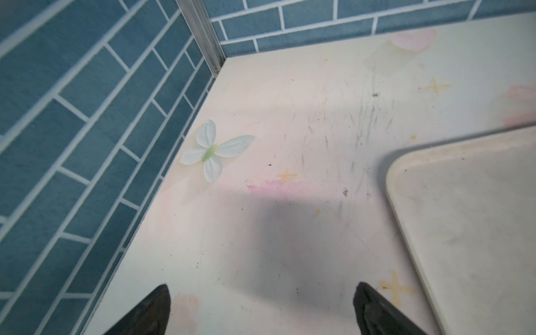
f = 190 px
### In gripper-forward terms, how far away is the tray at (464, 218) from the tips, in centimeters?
Something like 6.3 centimetres.

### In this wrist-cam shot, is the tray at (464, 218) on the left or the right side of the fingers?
For the tray at (464, 218), it's right.

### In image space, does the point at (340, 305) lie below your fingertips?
Yes.

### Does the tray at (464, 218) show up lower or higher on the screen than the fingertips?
The tray at (464, 218) is higher in the picture.

